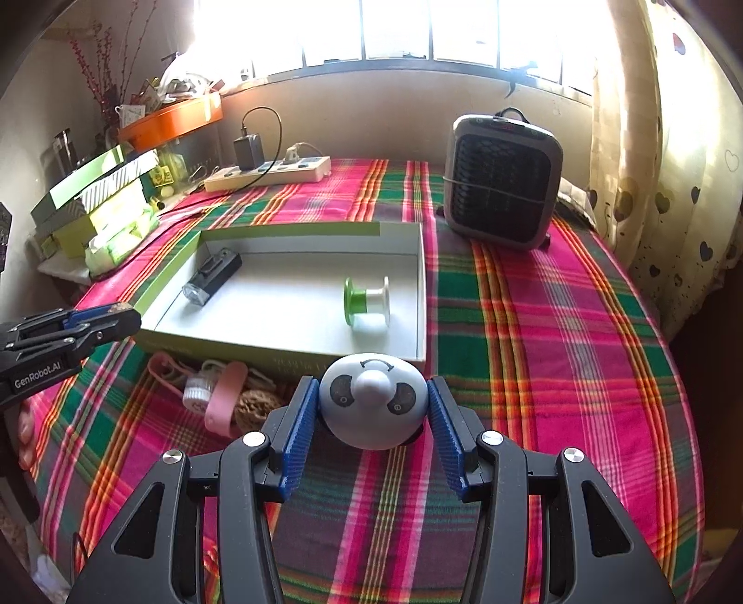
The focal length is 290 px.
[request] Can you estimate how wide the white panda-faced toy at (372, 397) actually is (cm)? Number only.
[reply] 4.3
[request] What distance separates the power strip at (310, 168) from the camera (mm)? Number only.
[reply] 419
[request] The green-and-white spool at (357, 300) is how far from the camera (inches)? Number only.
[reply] 7.6
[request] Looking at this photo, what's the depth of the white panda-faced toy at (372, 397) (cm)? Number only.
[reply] 10.3
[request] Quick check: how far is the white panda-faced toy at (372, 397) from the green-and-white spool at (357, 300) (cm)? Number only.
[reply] 9.8
